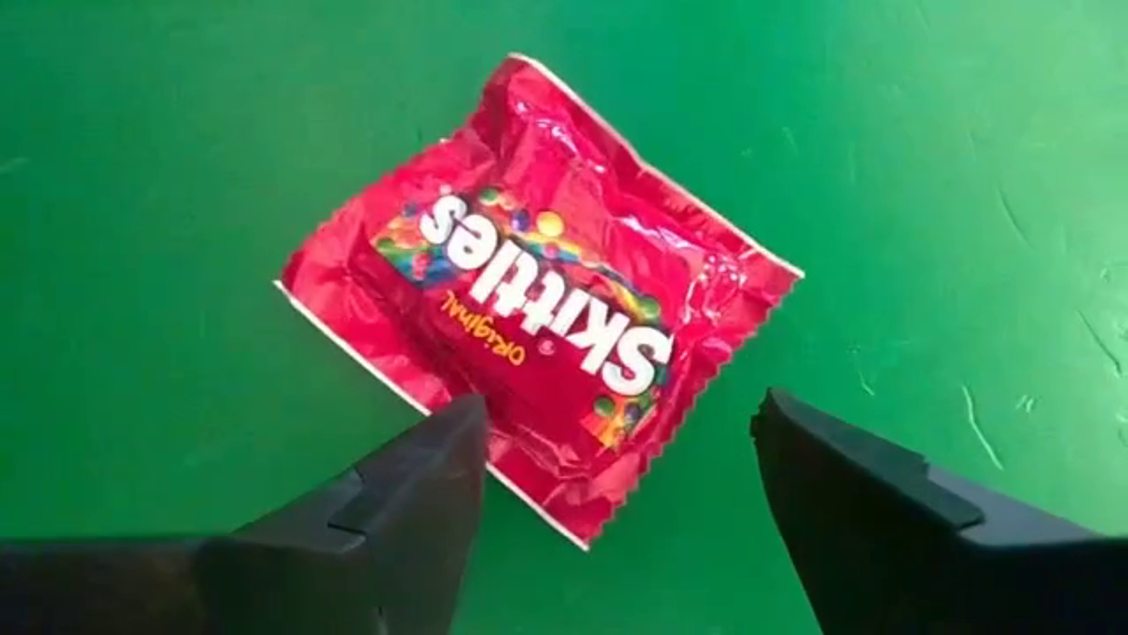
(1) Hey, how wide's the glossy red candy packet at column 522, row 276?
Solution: 0.079 meters.
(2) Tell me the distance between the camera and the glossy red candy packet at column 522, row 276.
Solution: 0.114 meters.
